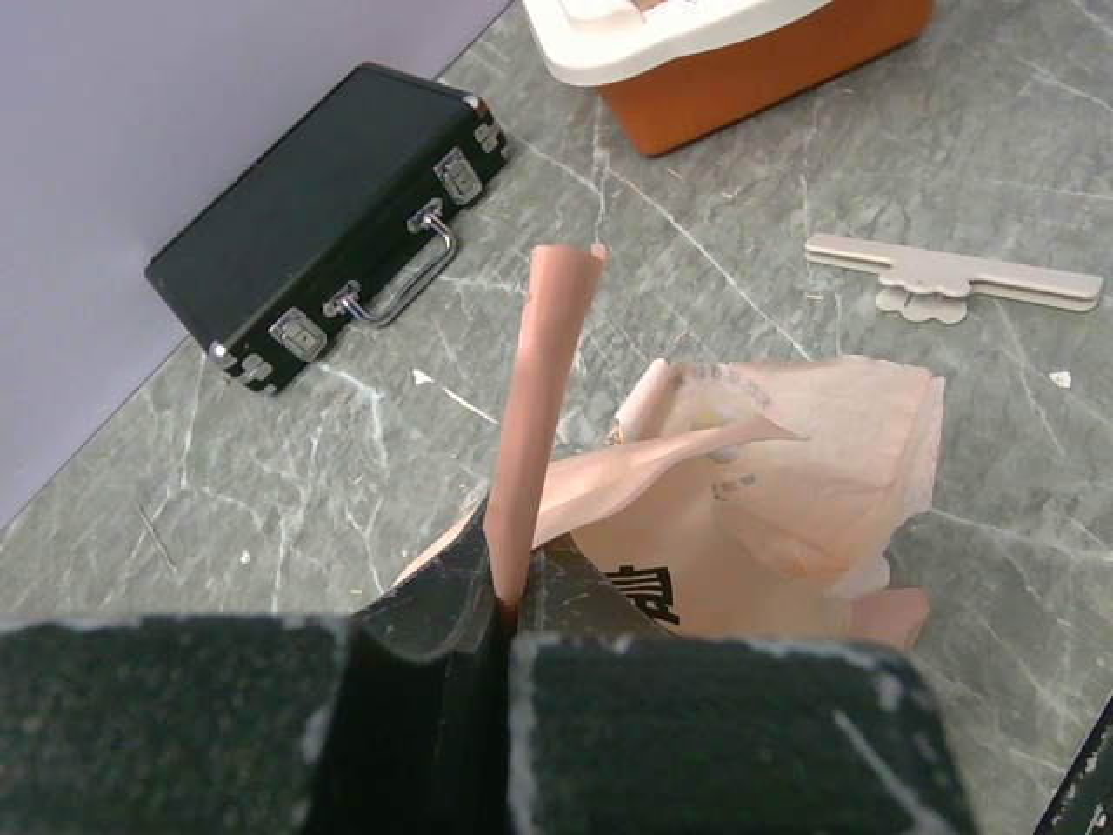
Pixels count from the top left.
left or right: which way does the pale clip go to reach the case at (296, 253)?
Left
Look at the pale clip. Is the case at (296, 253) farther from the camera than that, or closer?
Farther
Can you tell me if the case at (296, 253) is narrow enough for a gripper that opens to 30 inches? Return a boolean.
True
